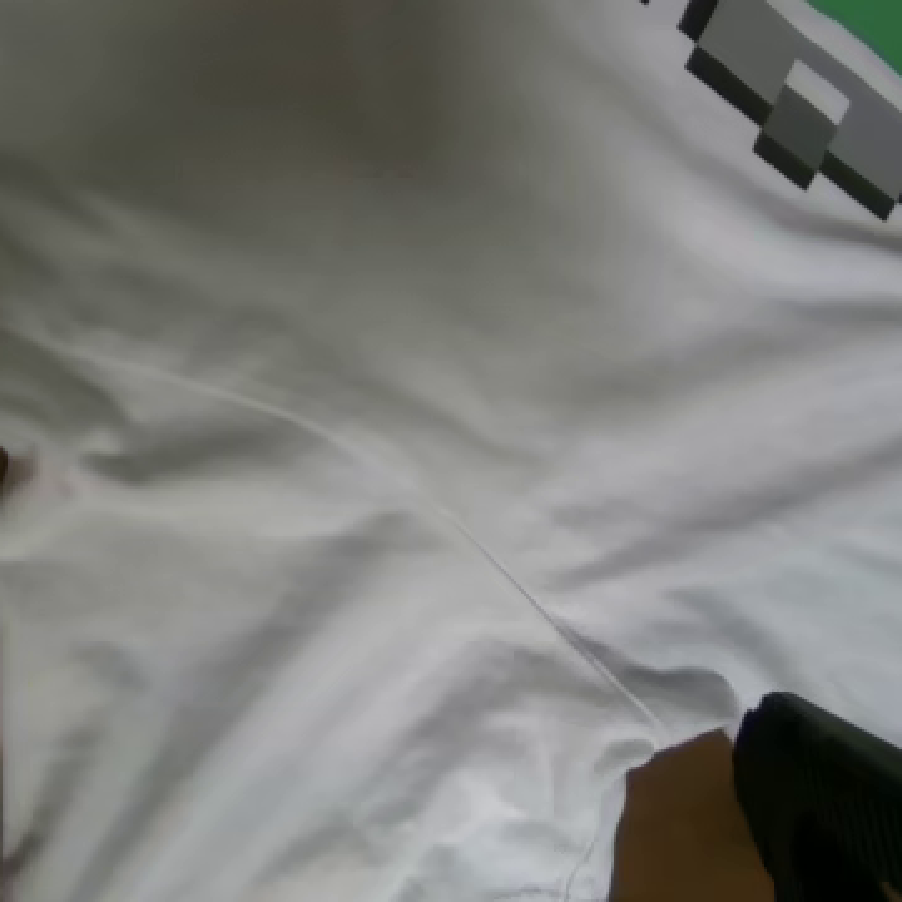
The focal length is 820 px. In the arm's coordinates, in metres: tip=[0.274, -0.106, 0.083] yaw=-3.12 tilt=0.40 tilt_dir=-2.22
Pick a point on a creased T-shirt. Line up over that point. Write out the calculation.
Creased T-shirt: pixel (539, 347)
Where the gripper would land: (251, 541)
Gap right in the image: about 0.068 m
Gap up in the image: about 0.045 m
Image right, in the arm's axes = (cos(yaw), sin(yaw)) = (cos(-3.12), sin(-3.12)) = (-1.000, -0.022)
Image up, in the arm's axes = (-sin(yaw), cos(yaw)) = (0.022, -1.000)
Move = gap right * image right + gap up * image up = 0.068 * (-1.000, -0.022) + 0.045 * (0.022, -1.000) = (-0.067, -0.046) m
New position = tip + move = (0.274, -0.106) + (-0.067, -0.046) = (0.207, -0.152) m
Length of the move = sqrt((-0.067)^2 + (-0.046)^2) = 0.081 m
Already lined up (within 0.02 m)? 0.081 >= 0.02, so no
